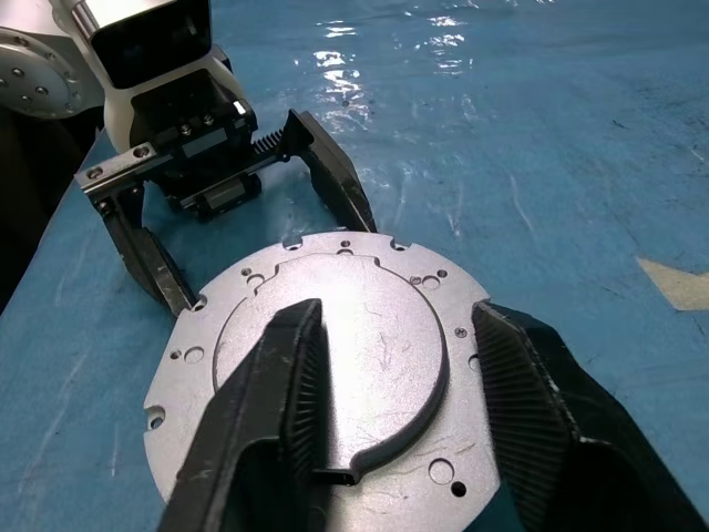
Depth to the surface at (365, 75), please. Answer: approximately 31.8 centimeters
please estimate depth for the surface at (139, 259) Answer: approximately 16.5 centimeters
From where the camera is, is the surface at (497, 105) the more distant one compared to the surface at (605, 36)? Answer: no
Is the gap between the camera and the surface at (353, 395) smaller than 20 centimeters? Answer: yes
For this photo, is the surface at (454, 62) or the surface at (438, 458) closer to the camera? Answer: the surface at (438, 458)
